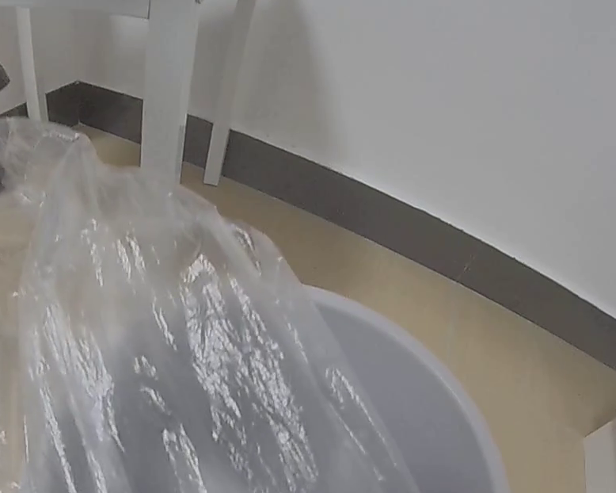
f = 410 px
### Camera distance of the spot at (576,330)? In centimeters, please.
Approximately 68.2 cm.

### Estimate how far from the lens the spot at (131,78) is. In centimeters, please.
69.6 cm or so.

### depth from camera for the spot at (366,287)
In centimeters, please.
Looks like 63.9 cm.

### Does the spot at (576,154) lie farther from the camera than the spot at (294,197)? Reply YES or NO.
NO.

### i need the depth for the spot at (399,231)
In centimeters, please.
70.8 cm or so.

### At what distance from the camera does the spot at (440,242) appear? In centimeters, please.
The spot at (440,242) sits about 69.4 cm away.

